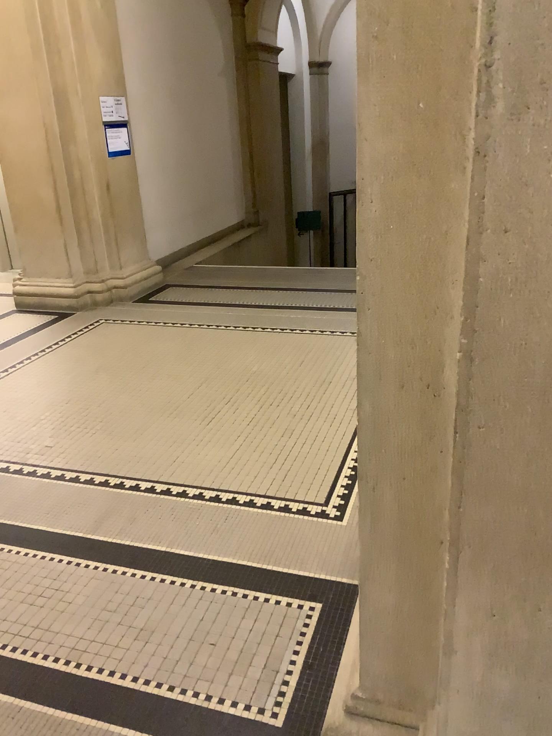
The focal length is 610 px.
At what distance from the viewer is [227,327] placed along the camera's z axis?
494cm

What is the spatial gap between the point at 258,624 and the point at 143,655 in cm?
37

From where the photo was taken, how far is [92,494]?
9.14ft

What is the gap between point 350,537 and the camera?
2350 millimetres

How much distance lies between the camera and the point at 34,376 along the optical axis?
420 cm

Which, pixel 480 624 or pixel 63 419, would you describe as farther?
pixel 63 419

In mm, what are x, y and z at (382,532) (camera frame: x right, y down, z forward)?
(227, 362, 1290)

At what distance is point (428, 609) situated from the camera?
1.31m

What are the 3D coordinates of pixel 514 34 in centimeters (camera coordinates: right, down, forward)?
(29, -40, 75)

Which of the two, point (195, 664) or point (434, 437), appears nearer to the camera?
point (434, 437)

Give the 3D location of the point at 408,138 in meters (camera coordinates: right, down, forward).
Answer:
(0.22, -0.36, 1.00)

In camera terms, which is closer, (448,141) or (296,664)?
(448,141)

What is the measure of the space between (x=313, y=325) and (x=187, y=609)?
3.08 metres

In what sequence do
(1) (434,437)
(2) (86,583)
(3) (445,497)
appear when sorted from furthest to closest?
(2) (86,583)
(1) (434,437)
(3) (445,497)

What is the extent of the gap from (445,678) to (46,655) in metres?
1.35

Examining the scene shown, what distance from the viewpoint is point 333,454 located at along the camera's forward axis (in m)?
3.00

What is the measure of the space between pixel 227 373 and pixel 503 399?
3.18 meters

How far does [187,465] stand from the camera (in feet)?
9.75

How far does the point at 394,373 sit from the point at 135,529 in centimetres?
172

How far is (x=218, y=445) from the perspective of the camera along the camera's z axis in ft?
10.3

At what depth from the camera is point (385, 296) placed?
1104 mm

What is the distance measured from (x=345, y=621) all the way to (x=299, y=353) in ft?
8.20

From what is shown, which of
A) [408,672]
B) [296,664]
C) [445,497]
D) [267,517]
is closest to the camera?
[445,497]
